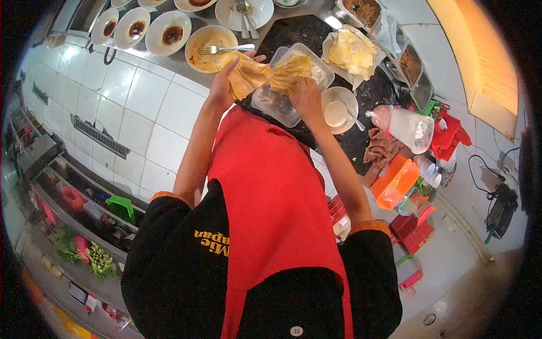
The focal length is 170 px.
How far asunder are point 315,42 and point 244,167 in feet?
1.63

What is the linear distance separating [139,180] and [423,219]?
8.612 feet

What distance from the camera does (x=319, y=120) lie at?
452 millimetres

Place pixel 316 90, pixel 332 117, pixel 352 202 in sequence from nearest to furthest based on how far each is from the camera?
pixel 352 202 → pixel 316 90 → pixel 332 117

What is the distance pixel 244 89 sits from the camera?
388 millimetres

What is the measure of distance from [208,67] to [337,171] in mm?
477

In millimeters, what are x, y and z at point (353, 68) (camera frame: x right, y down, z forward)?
(286, -338, 457)

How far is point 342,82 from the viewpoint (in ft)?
1.75

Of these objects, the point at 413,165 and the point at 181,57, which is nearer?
the point at 181,57

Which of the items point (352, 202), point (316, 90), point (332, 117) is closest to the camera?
point (352, 202)

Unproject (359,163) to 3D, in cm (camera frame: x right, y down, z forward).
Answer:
(43.0, -3.5, 73.1)

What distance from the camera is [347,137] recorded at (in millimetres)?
658

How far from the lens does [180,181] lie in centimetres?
38.0

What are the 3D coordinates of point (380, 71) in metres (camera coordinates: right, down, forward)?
(0.465, -0.406, 0.521)

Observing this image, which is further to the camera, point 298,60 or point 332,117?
point 332,117

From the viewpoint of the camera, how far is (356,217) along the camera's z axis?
1.276ft

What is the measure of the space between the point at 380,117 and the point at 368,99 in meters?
0.09

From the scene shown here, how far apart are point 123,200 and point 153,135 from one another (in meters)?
0.74

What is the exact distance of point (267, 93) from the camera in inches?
20.87

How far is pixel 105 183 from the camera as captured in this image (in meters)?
1.44

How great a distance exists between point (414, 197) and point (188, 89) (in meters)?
1.92

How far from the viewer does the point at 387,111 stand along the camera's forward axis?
0.58 metres
